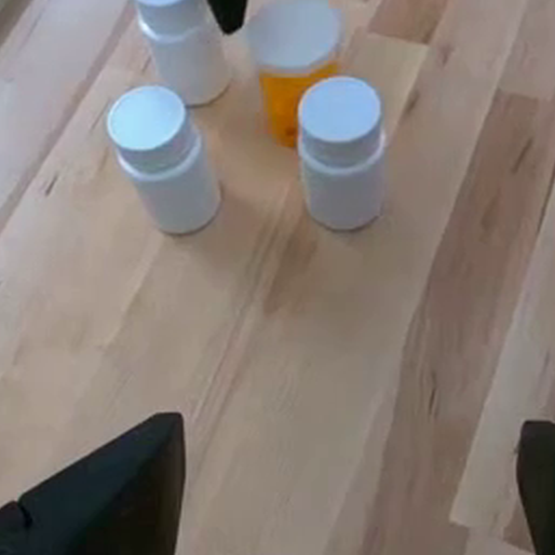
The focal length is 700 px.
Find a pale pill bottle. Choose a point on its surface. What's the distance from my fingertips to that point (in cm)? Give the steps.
Where the fingertips would meet: pixel (363, 456), depth: about 11.0 cm
Pale pill bottle: pixel (160, 154), depth: about 30.7 cm
Forward = object depth - fingertip depth = 30.7 - 11.0 = 19.7 cm
Right of the fingertips: about -7.1 cm
Down from the fingertips: about -9.8 cm
Total distance = sqrt(forward^2 + right^2 + down^2) = sqrt(19.7^2 + (-7.1)^2 + (-9.8)^2) = 23.1 cm
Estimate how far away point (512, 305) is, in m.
0.33
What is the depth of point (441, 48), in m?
0.40
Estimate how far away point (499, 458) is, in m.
0.31
